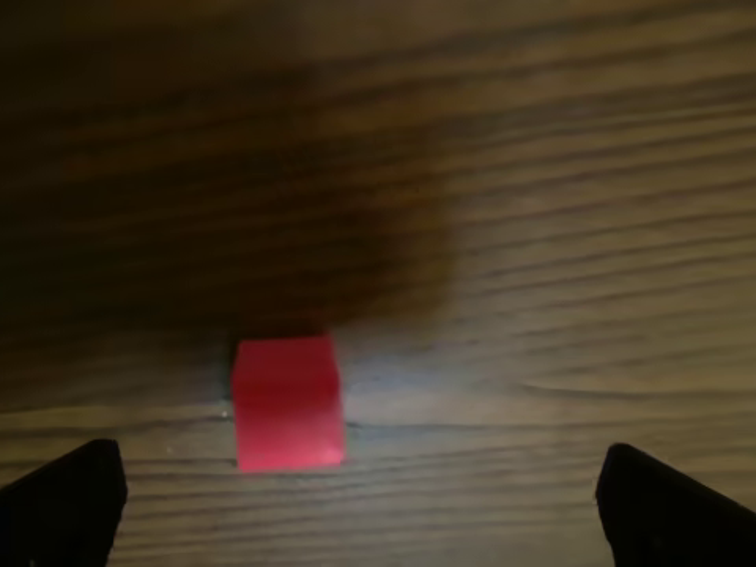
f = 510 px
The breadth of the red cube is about 26 millimetres.
